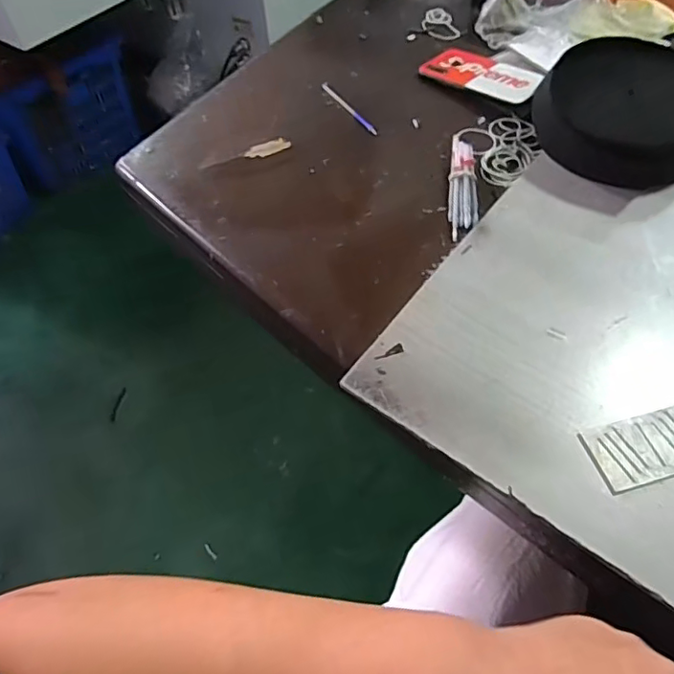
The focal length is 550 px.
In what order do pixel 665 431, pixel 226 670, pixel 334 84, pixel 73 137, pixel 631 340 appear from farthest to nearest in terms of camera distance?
pixel 73 137, pixel 334 84, pixel 631 340, pixel 665 431, pixel 226 670

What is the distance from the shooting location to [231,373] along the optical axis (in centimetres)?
131.2

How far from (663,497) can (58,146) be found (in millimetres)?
1747

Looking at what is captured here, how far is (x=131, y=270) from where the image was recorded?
143.0cm

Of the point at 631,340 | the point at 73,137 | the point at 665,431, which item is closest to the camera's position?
the point at 665,431

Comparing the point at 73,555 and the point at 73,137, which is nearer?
the point at 73,555

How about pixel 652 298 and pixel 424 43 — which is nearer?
pixel 652 298

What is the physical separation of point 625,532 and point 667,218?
0.336m

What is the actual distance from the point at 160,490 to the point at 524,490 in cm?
102.2

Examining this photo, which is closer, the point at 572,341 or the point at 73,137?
the point at 572,341

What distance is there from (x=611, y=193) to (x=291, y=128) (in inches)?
14.44

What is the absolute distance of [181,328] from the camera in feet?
4.503

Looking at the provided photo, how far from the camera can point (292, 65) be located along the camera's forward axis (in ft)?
2.441

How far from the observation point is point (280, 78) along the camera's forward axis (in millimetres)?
724

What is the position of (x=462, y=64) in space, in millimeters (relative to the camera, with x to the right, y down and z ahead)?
(163, -353, 700)

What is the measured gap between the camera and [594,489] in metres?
0.397

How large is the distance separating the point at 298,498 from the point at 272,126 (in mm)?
802

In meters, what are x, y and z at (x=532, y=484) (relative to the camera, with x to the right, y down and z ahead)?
(0.141, 0.106, 0.401)

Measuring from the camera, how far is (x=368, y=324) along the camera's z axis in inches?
19.67

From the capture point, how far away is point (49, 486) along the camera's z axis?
123.7cm

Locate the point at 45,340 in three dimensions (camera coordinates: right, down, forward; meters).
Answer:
(-0.725, 0.007, 1.396)

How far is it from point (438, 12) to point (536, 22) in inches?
5.81

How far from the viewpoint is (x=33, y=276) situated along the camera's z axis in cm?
148.2
